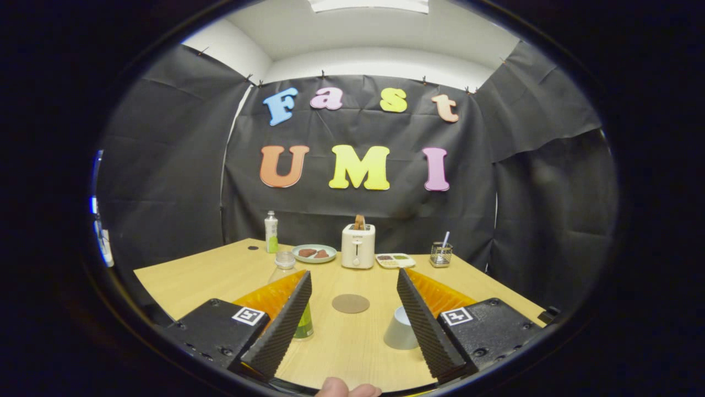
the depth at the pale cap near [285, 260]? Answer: 8.3 inches
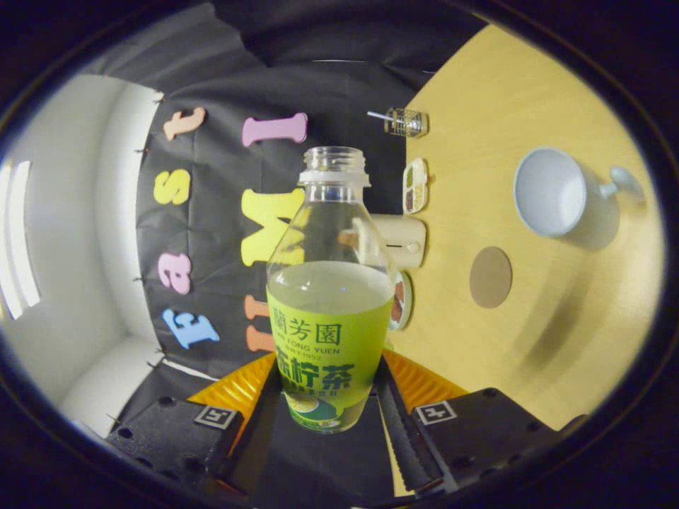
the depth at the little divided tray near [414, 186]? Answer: 24.7 inches
